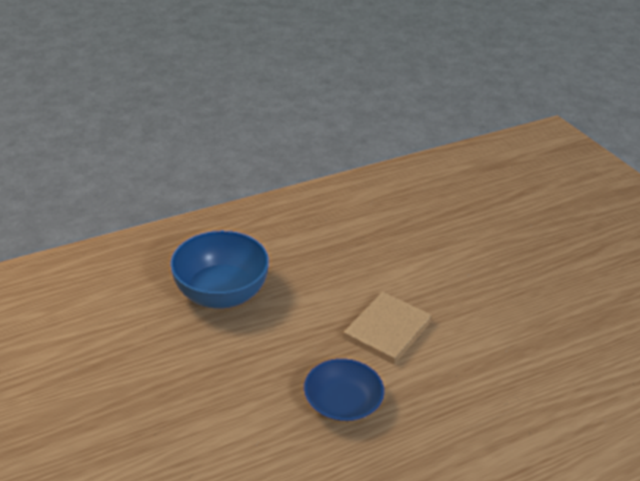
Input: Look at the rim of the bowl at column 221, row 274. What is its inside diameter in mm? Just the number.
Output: 114
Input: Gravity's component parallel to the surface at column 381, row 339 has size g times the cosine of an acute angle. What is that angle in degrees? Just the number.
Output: 90
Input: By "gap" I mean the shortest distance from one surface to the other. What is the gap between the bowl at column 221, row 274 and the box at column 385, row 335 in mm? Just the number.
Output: 114
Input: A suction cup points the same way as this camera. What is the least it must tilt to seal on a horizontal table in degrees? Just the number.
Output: 51
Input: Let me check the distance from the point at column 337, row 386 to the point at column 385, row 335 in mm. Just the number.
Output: 93
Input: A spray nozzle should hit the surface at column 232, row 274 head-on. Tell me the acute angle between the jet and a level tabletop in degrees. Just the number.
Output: 89
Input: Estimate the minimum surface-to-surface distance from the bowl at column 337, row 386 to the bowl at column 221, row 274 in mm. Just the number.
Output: 127
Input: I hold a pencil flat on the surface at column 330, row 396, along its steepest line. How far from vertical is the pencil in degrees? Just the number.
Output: 89
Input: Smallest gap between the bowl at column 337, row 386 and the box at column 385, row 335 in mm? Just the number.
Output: 36
